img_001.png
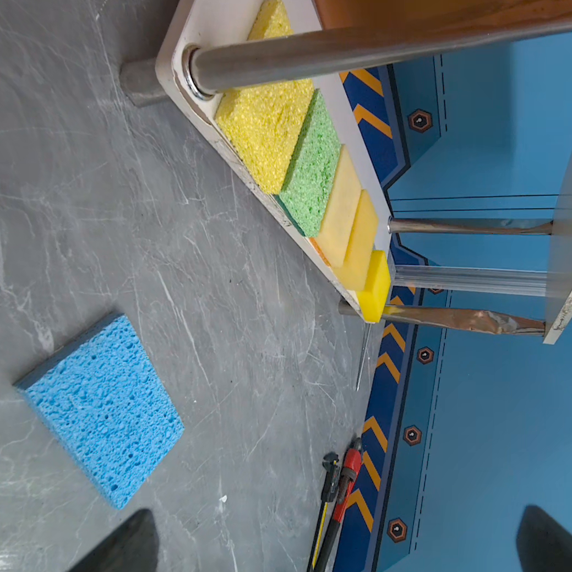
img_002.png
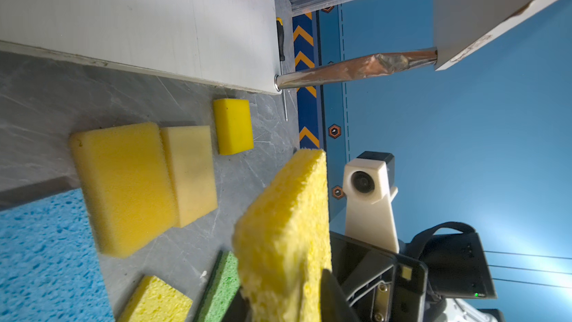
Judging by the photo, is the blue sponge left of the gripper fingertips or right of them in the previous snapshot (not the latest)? Left
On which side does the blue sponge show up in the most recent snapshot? Left
